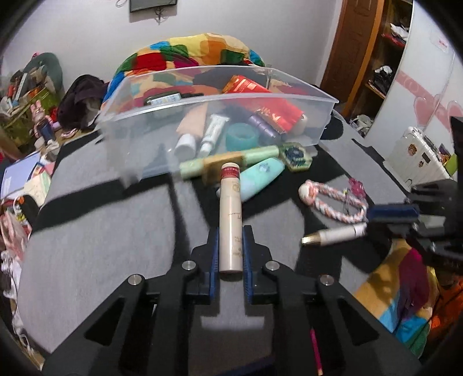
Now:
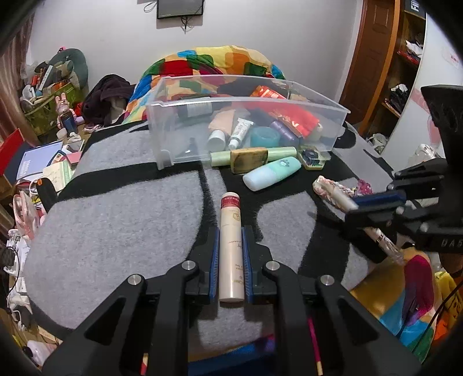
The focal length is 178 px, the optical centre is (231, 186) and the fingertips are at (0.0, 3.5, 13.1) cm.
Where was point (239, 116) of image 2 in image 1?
[212, 112]
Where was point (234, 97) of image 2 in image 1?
[202, 97]
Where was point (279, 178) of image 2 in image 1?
[259, 187]
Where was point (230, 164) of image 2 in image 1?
[203, 175]
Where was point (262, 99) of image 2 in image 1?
[236, 96]
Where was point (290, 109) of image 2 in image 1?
[270, 101]
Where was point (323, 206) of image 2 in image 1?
[311, 217]
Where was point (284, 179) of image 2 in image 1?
[265, 188]
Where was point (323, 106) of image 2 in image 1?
[307, 97]
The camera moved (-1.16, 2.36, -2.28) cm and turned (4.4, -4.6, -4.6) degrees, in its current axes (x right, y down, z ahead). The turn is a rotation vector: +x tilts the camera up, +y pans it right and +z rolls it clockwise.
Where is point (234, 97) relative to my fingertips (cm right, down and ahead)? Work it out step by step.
Same point in image 1: (202, 97)
Lens distortion: large, but it mostly cancels out here
With the camera's turn undone = (202, 97) rotated by (-4.4, 4.6, 4.6) degrees = (224, 113)
Shift in y = 113 - 97 = 16 px
Pixels from centre = 113 - 186 = -73 px
Depth = (focal length · move down - pixels from centre · move ahead) / shift = (178 · 2.36 - (-73) · (-2.28)) / 16 = (420.08 - 166.44) / 16 = 253.64 / 16 = 15.9 cm
Right of the camera ≈ 0.2 cm
Down from the camera ≈ -8.7 cm
Offset = (right, down, depth) - fingertips = (0.2, -8.7, 15.9) - (0.0, 3.5, 13.1) = (0.2, -12.2, 2.8) cm
Is that point where the fingertips would close? no
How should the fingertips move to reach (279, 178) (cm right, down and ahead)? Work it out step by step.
Same point in image 1: (259, 187)
Lens distortion: small
With the camera's turn undone = (259, 187) rotated by (-4.4, 4.6, 4.6) degrees = (273, 204)
Shift in y = 204 - 178 = 26 px
Pixels from centre = 204 - 186 = 18 px
Depth = (focal length · move down - pixels from centre · move ahead) / shift = (178 · 2.36 - 18 · (-2.28)) / 26 = (420.08 - (-41.04)) / 26 = 461.12 / 26 = 17.7 cm
Right of the camera ≈ 4.9 cm
Down from the camera ≈ -0.9 cm
Offset = (right, down, depth) - fingertips = (4.9, -0.9, 17.7) - (0.0, 3.5, 13.1) = (4.9, -4.4, 4.6) cm
Is that point where the fingertips would close? no
